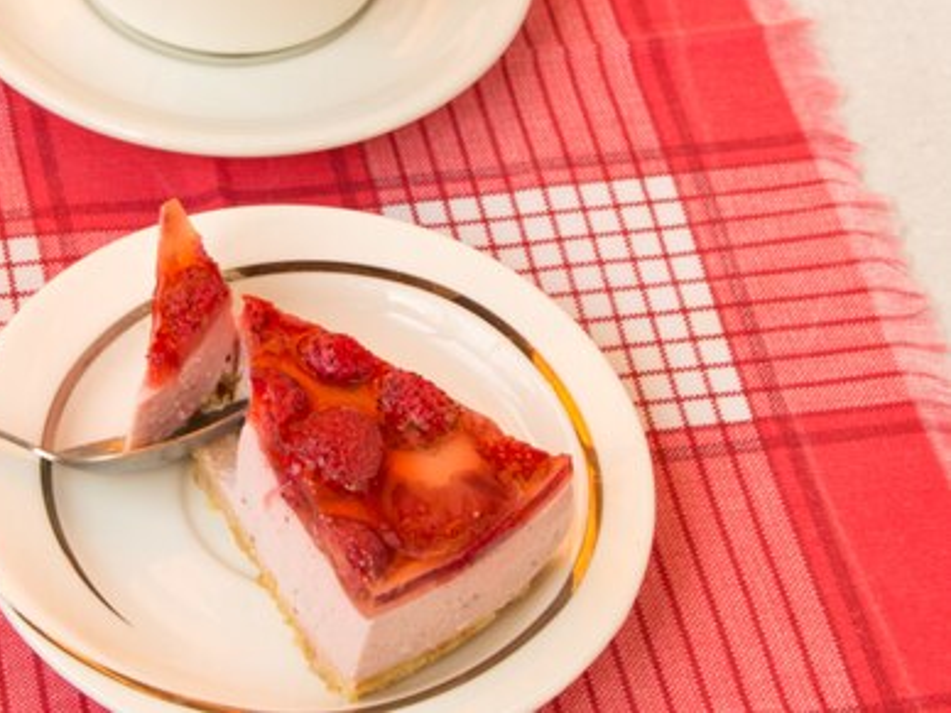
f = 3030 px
Query: How much distance separates the camera from the metal spoon at (111,444)?
Result: The metal spoon at (111,444) sits about 67.7 cm away.
Query: closest to cam between the strawberry cheesecake slice at (378,503) and the white saucer at (175,94)?
Result: The strawberry cheesecake slice is the nearer one.
Query: how far away is the spot at (675,263) from the camera in this shot
Result: Looks like 73.6 cm.
Query: At what distance from the camera does the spot at (165,28) appear?
Result: Roughly 75.6 cm from the viewpoint.
Query: distance from camera to the spot at (138,256)?
Result: Maybe 70.7 cm.
Query: What is the depth value of the spot at (785,28)?
Result: Its depth is about 79.0 cm.
